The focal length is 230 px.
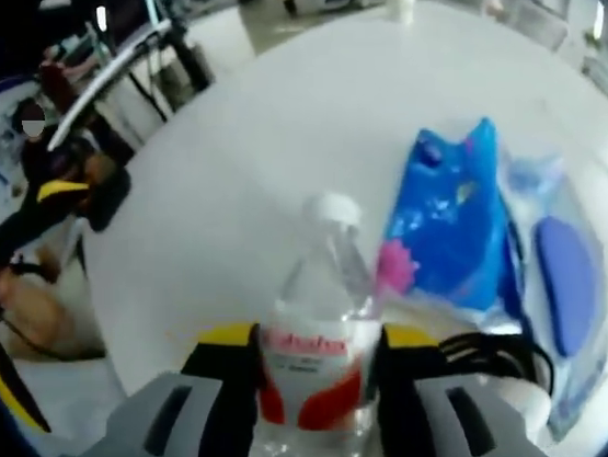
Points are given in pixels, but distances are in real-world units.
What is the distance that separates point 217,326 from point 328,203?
11.4 cm

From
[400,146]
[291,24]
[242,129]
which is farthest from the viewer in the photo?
[291,24]

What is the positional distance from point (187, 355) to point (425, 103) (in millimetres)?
313

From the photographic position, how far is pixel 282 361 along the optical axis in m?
0.078

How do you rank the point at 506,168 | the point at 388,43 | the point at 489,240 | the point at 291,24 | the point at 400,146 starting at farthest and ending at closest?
the point at 291,24
the point at 388,43
the point at 400,146
the point at 506,168
the point at 489,240

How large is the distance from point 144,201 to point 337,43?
37.4 centimetres

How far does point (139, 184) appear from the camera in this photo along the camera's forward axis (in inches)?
9.72

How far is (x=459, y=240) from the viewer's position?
112 mm

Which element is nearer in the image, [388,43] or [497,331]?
[497,331]

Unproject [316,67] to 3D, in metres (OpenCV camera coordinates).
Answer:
(0.014, -0.219, 0.262)

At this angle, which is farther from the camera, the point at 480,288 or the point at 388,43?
the point at 388,43

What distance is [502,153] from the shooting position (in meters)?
0.135

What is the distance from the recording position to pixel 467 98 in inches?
7.23

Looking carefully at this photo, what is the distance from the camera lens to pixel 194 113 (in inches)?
11.20

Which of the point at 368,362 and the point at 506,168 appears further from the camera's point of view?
the point at 506,168

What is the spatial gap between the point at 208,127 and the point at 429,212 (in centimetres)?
25.9

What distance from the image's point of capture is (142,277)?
0.596 ft

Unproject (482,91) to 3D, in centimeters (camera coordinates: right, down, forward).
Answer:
(21.7, -16.7, 18.4)

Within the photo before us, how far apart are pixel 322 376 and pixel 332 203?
79 millimetres

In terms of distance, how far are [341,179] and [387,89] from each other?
0.136 m

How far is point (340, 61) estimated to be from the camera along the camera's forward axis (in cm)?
25.9

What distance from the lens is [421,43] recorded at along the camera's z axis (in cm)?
25.7

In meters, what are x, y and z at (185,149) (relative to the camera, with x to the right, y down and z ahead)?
(-0.145, -0.095, 0.246)
